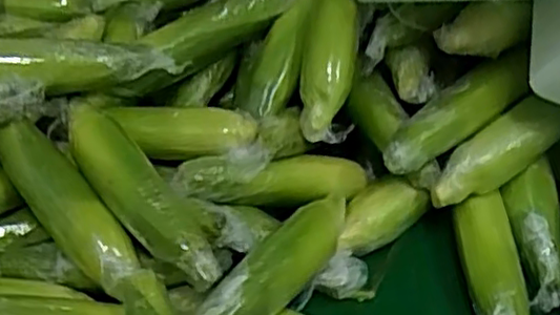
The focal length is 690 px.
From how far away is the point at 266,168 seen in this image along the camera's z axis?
2.230ft

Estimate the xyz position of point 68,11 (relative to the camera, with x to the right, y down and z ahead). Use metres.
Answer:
(-0.252, -0.175, 0.813)

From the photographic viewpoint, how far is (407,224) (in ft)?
2.351

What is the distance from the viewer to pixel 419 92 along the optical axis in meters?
0.741

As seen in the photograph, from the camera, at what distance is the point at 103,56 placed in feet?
2.197

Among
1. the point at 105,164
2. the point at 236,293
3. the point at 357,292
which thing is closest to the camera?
the point at 236,293

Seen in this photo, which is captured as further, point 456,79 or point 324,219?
point 456,79

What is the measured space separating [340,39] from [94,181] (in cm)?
29.8

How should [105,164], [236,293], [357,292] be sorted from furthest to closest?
[357,292]
[105,164]
[236,293]

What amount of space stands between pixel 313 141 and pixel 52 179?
0.261 meters

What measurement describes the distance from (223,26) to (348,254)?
0.280 m

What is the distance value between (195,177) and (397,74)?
0.252m

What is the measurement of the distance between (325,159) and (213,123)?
0.125 meters

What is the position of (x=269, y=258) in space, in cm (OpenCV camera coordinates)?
(-0.9, 8.8, 59.2)

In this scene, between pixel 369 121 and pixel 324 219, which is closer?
pixel 324 219

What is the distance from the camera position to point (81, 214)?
0.624 metres

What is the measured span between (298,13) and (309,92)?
0.123 m

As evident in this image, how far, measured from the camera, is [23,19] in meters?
0.780

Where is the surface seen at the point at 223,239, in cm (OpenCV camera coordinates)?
(-5.3, 7.7, 63.8)

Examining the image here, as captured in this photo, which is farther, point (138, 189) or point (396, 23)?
point (396, 23)

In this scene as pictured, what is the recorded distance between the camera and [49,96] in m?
0.693

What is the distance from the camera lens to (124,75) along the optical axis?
2.227 feet

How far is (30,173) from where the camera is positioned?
63.6 centimetres
